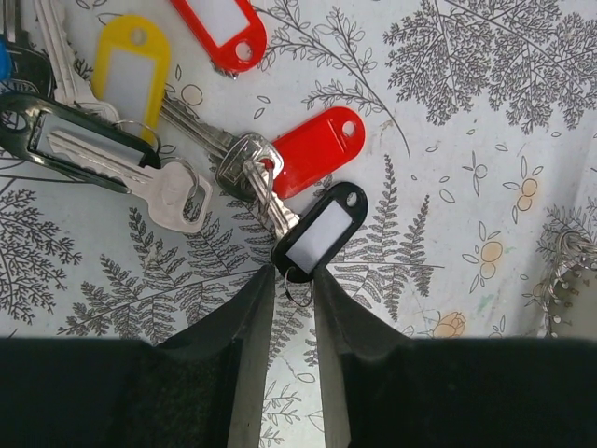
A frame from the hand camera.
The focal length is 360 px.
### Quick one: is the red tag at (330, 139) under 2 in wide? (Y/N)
Y

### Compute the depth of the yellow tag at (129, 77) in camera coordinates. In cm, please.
11.9 cm

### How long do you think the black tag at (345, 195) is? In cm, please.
4.8 cm

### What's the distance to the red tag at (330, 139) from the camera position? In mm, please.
143 mm

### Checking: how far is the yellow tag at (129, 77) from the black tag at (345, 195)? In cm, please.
8.9 cm

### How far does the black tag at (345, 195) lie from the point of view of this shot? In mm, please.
149 mm

